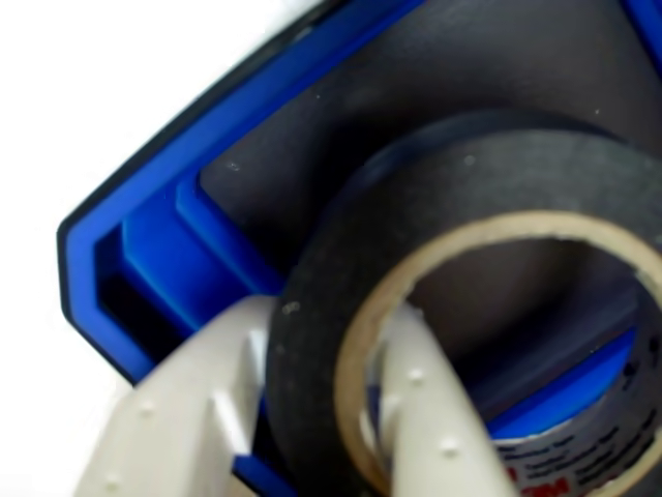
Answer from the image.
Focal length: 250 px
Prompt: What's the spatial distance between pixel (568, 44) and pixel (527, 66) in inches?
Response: 0.9

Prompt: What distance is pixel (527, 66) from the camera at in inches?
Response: 5.1

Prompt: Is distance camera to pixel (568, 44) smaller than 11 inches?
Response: yep

